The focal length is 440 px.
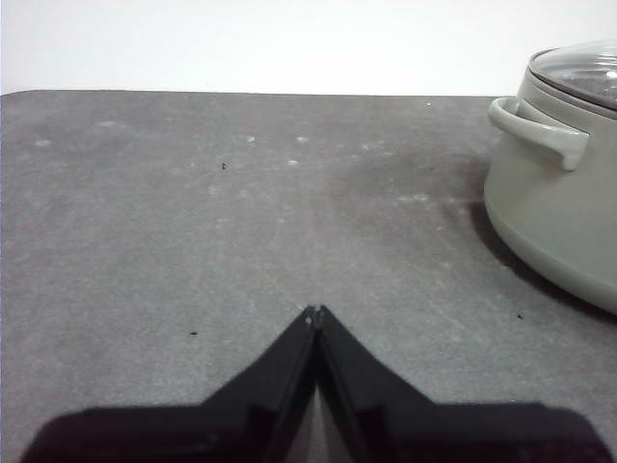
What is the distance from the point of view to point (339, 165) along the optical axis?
0.494m

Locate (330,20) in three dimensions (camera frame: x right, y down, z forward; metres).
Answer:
(0.022, -0.326, 0.677)

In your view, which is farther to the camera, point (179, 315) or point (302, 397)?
point (179, 315)

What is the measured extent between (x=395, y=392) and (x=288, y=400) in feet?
0.066

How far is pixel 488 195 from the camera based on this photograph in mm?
363

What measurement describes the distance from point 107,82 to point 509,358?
2.272 ft

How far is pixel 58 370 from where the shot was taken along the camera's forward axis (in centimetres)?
24.9

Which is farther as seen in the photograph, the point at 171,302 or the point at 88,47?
the point at 88,47

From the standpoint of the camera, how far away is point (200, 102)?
662mm

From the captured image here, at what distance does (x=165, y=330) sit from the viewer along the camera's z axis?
278mm

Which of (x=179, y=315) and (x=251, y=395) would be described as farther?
(x=179, y=315)

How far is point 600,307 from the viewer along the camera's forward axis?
29.4cm

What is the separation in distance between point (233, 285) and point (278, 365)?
229 millimetres

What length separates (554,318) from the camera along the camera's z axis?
0.300 m

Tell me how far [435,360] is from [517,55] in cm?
65.0

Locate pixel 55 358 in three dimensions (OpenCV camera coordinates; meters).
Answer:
(-0.152, 0.074, 0.256)

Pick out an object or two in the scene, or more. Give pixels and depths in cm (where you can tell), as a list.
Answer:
- pot (559, 213): 28.5 cm
- lid (583, 73)

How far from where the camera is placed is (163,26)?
2.166ft
